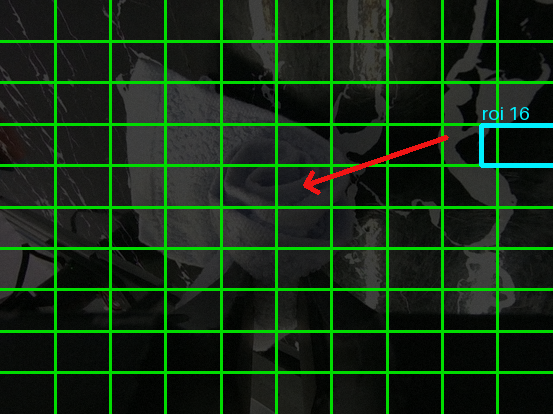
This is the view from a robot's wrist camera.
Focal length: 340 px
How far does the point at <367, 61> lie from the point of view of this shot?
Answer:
0.104 metres
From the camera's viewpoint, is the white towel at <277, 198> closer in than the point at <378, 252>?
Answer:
yes
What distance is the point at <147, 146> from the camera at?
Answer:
0.150 metres
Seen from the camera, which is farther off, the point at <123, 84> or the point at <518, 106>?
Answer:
the point at <123, 84>
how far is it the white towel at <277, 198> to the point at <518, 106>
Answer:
0.071 metres
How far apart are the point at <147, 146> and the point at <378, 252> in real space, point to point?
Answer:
0.112 metres
